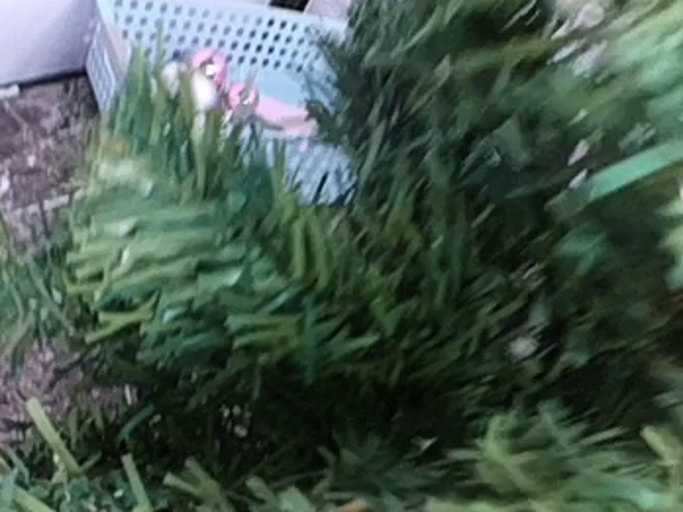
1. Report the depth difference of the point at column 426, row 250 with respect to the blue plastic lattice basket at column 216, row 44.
-49.7 cm
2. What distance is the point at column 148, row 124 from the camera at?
10.6 cm
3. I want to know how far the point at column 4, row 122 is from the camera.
48.8 cm
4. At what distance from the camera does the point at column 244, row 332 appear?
12.8 cm
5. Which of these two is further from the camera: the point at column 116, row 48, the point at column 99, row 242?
the point at column 116, row 48
